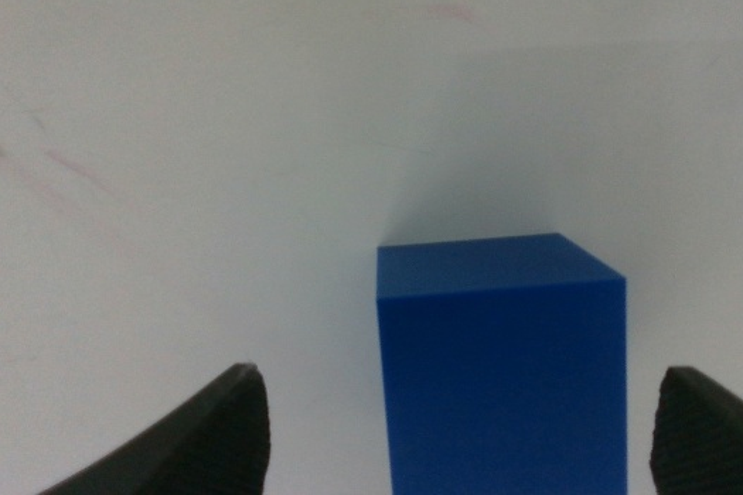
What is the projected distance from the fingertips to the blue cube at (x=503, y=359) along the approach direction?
1.3 cm
